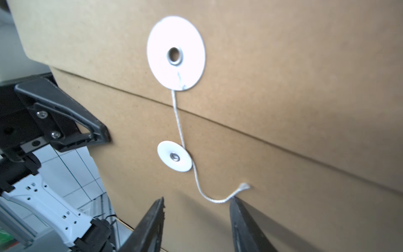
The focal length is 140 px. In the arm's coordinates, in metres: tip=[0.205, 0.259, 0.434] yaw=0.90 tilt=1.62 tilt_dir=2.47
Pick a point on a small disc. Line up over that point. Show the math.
Small disc: at (175, 159)
Spot straight below the gripper: (197, 206)
Offset right in the picture ≈ -0.011 m
Offset up in the picture ≈ 0.016 m
Picture right, in the arm's axes = (cos(yaw), sin(yaw)) = (cos(0.90), sin(0.90)) = (0.622, 0.783)
Picture up, in the arm's axes = (-sin(yaw), cos(yaw)) = (-0.783, 0.622)
Move = offset right · picture right + offset up · picture up = -0.011 · (0.622, 0.783) + 0.016 · (-0.783, 0.622) = (-0.019, 0.001) m
Target = tip + move = (0.205, 0.259) + (-0.019, 0.001) = (0.186, 0.260) m
Length of the move = √((-0.019)² + 0.001²) = 0.019 m
Lined up already (within 0.02 m)? 0.019 < 0.02, so yes
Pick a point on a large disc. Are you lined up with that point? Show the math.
Large disc: at (176, 53)
Spot straight below the gripper: (197, 206)
Offset right in the picture ≈ 0.005 m (as if seen from straight overhead; perspective puts the point's pixel left of the landing spot)
Offset up in the picture ≈ 0.002 m
Picture right, in the arm's axes = (cos(yaw), sin(yaw)) = (cos(0.90), sin(0.90)) = (0.622, 0.783)
Picture up, in the arm's axes = (-sin(yaw), cos(yaw)) = (-0.783, 0.622)
Move = offset right · picture right + offset up · picture up = 0.005 · (0.622, 0.783) + 0.002 · (-0.783, 0.622) = (0.002, 0.005) m
Target = tip + move = (0.205, 0.259) + (0.002, 0.005) = (0.207, 0.264) m
Length of the move = √(0.002² + 0.005²) = 0.005 m
Lined up (within 0.02 m)? 0.005 < 0.02, so yes
